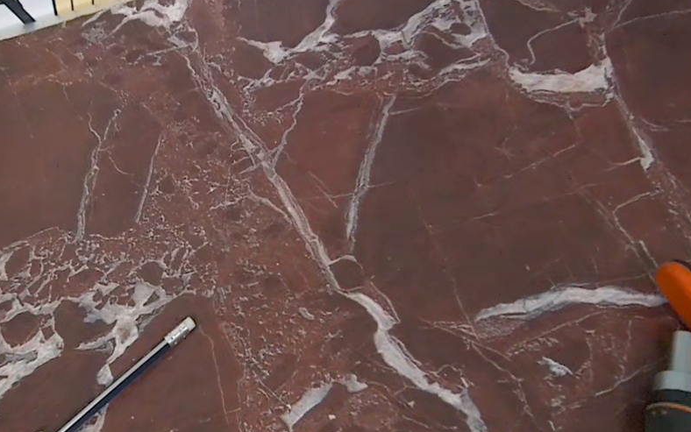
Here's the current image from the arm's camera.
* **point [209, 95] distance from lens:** 43.1 cm
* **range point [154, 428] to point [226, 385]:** 4.6 cm
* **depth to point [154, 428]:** 31.3 cm
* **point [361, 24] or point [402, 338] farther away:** Point [361, 24]
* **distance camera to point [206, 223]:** 37.9 cm
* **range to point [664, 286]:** 36.4 cm
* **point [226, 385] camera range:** 32.9 cm
